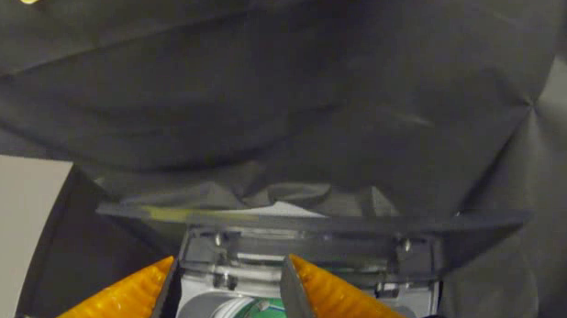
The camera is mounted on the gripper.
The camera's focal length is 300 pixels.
Quick one: depth of pixel (436,300)?
A. 31.3 cm
B. 16.5 cm
C. 59.6 cm
Answer:
A
Do you think pixel (77,282) or pixel (109,270) is closer to the camera?
A. pixel (77,282)
B. pixel (109,270)
Answer:
A
Taking pixel (271,37) as the closer one, how much farther is pixel (422,90)?
A. 16.6 cm
B. 9.8 cm
Answer:
B
what is distance of pixel (215,56) to the camera
A. 92.6 cm
B. 55.1 cm
Answer:
B
What's the z-distance of pixel (373,28) from the camera?
A. 86.7 cm
B. 147.5 cm
C. 51.0 cm
Answer:
C
